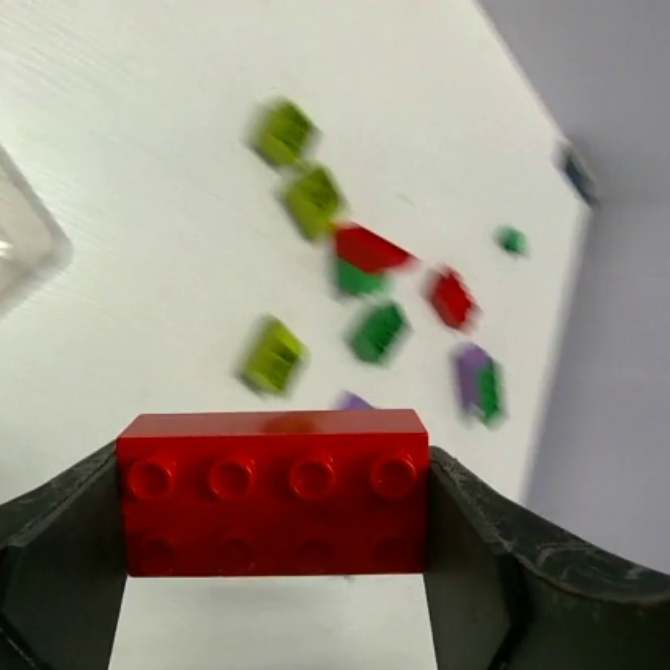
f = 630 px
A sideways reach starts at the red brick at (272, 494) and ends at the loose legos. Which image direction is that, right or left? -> right
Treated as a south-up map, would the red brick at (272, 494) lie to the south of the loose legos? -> no
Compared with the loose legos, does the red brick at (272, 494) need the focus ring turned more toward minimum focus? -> yes
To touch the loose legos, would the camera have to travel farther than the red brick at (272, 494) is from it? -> yes
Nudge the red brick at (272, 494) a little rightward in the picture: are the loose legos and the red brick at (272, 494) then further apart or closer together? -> closer together
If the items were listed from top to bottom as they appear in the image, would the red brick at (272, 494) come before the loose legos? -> no
